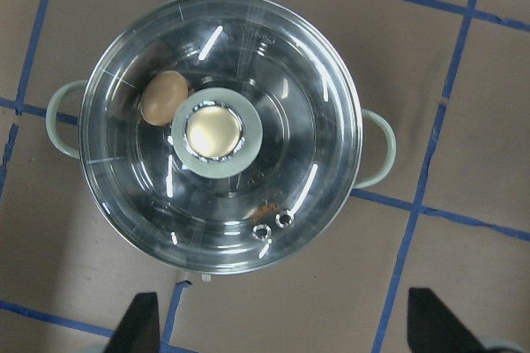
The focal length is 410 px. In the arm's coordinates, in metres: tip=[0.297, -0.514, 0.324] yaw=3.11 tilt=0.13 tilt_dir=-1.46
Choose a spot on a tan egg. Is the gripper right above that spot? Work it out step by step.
Tan egg: pixel (166, 92)
Spot straight below the gripper: (268, 225)
Error right in the picture ~ -0.100 m
Error up in the picture ~ 0.129 m
Picture right, in the arm's axes = (cos(yaw), sin(yaw)) = (cos(3.11), sin(3.11)) = (-1.000, 0.032)
Picture up, in the arm's axes = (-sin(yaw), cos(yaw)) = (-0.032, -1.000)
Move = error right * picture right + error up * picture up = -0.100 * (-1.000, 0.032) + 0.129 * (-0.032, -1.000) = (0.096, -0.132) m
New position = tip + move = (0.297, -0.514) + (0.096, -0.132) = (0.393, -0.646) m
Length of the move = sqrt(0.096**2 + (-0.132)**2) = 0.163 m
Lined up (within 0.02 m)? 0.163 >= 0.02, so no
